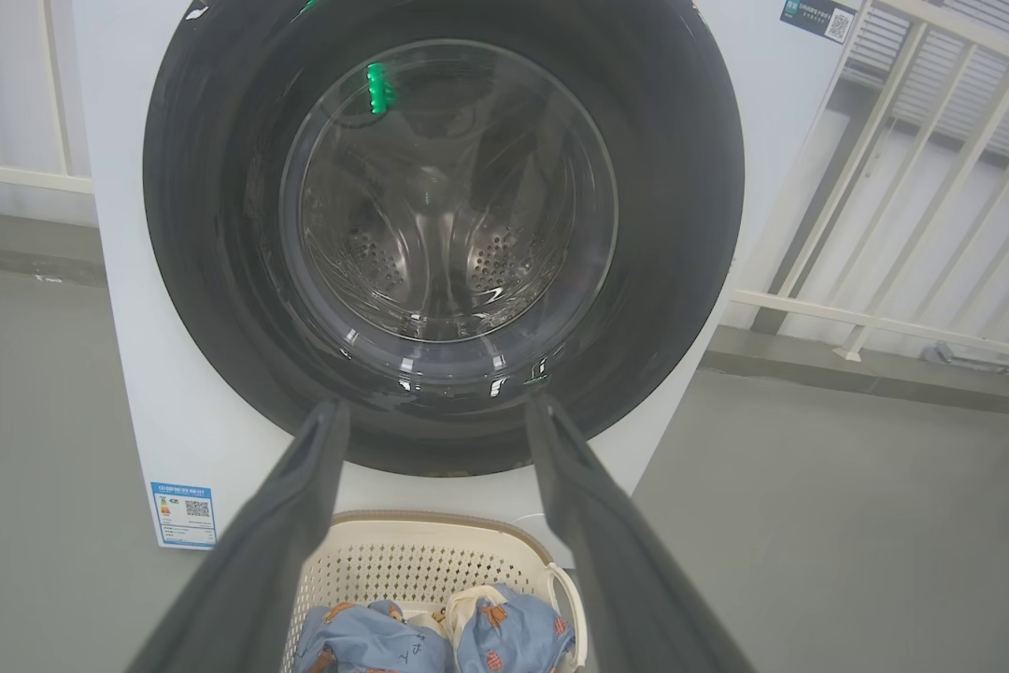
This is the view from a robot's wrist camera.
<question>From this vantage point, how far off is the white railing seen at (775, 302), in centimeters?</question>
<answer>153.0 centimeters</answer>
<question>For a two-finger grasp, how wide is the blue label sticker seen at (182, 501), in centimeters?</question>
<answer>6.9 centimeters</answer>
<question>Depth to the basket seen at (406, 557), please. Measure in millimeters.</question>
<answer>571 millimeters</answer>
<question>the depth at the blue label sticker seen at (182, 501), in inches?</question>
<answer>21.4 inches</answer>
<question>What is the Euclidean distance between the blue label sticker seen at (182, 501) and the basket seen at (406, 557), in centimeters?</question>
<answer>27.9 centimeters</answer>
